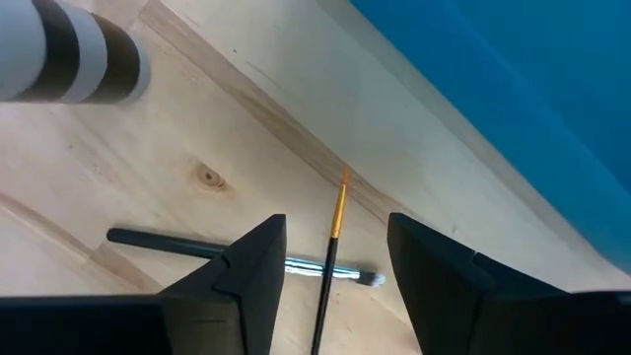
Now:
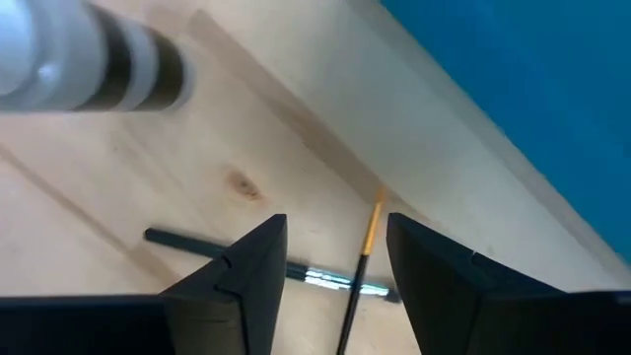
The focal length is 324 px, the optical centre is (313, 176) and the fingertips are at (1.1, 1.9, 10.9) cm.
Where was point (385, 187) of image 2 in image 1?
[349, 170]
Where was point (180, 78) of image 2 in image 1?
[137, 69]
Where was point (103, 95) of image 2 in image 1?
[45, 83]
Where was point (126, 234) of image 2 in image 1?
[86, 235]
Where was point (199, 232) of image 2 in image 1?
[166, 228]
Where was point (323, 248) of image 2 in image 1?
[294, 235]
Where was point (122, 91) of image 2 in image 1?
[70, 81]
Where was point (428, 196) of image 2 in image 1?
[395, 180]
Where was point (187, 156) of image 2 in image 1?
[149, 150]
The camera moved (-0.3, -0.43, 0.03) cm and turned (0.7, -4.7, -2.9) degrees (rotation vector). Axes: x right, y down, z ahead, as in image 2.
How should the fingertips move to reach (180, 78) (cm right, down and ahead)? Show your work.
Same point in image 1: (137, 69)
Lens distortion: small
Corrected for the turn = (137, 69) rotated by (-0.7, 4.7, 2.9) degrees = (176, 70)
Disparity in y = 70 − 78 = -8 px, too small to triangulate
Depth by eye ≈ 13.7 cm
Right of the camera = (x − centre x) × depth ÷ focal length = (180 − 313) × 13.7 ÷ 324 = -5.6 cm
Down from the camera = (y − centre y) × depth ÷ focal length = (78 − 176) × 13.7 ÷ 324 = -4.1 cm
Offset = (right, down, depth) − fingertips = (-5.6, -4.1, 13.7) − (1.1, 1.9, 10.9) = (-6.7, -6.0, 2.8) cm
Would the fingertips close on that exact spot? no
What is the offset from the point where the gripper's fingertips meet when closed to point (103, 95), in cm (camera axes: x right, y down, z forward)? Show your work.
Same point in image 1: (45, 83)
Lens distortion: small
Corrected for the turn = (45, 83) rotated by (-0.7, 4.7, 2.9) degrees = (92, 81)
Disparity in y = 81 − 95 = -14 px
Pixels from centre = 81 − 176 = -95 px
Depth = (focal length × move down − pixels from centre × move ahead) ÷ disparity = (324 × (-0.43) − (-95) × 0.03) ÷ (-14) = (-139.32 − (-2.85)) ÷ (-14) = -136.47 ÷ (-14) = 9.7 cm
Right of the camera = (x − centre x) × depth ÷ focal length = (103 − 313) × 9.7 ÷ 324 = -6.3 cm
Down from the camera = (y − centre y) × depth ÷ focal length = (95 − 176) × 9.7 ÷ 324 = -2.4 cm
Offset = (right, down, depth) − fingertips = (-6.3, -2.4, 9.7) − (1.1, 1.9, 10.9) = (-7.4, -4.3, -1.2) cm
Would the fingertips close on that exact spot? no
